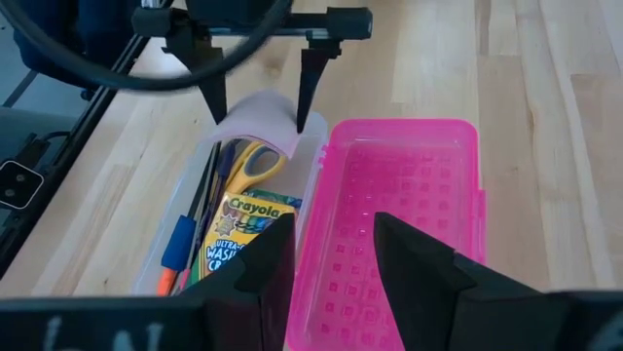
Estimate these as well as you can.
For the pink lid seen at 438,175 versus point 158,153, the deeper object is point 158,153.
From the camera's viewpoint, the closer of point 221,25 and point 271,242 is point 271,242.
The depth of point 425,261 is 0.072m.
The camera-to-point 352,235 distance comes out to 0.291m.
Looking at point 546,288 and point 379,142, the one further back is point 379,142.
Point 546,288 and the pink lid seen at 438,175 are 0.124m apart.
